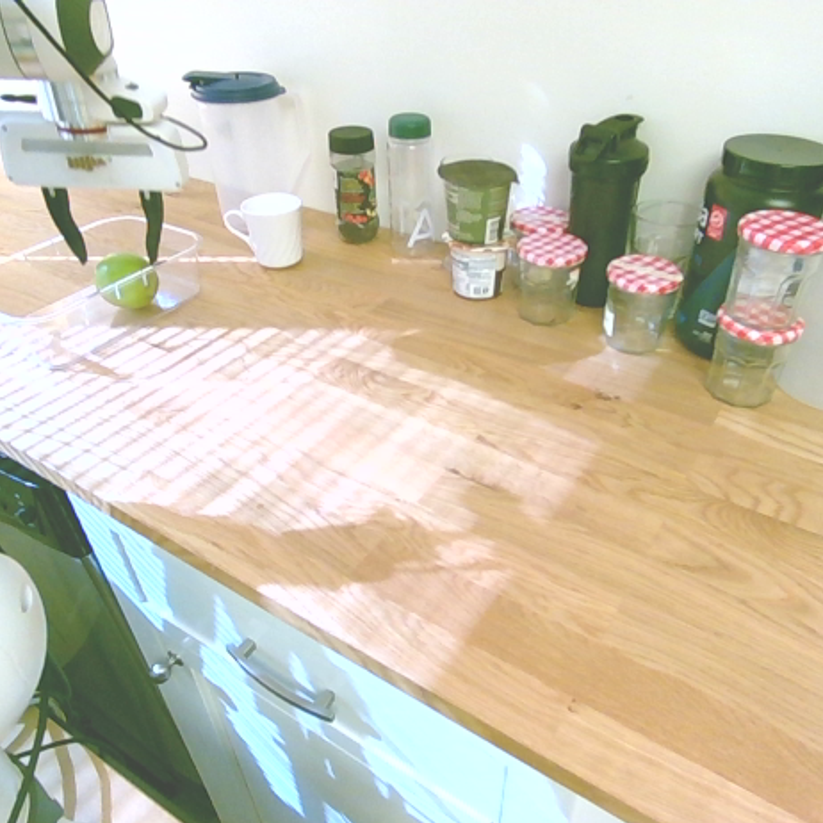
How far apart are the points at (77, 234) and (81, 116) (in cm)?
15.9
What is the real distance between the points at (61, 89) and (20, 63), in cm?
9.2
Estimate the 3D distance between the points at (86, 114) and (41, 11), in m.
0.138
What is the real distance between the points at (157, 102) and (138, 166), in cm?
7.4
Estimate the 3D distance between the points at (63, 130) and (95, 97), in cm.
6.0
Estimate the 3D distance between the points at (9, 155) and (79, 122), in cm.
10.7
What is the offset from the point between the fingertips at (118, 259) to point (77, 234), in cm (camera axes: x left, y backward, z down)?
3.9, 2.4, -2.5
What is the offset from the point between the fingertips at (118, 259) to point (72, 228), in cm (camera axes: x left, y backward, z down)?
3.9, 3.5, -2.8
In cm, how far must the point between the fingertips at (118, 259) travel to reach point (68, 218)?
7.0
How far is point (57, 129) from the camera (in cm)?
76.3
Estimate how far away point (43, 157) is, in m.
0.785
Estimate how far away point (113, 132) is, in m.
0.765
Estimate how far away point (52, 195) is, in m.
0.816
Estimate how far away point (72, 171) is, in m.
0.795
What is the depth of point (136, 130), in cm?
76.3
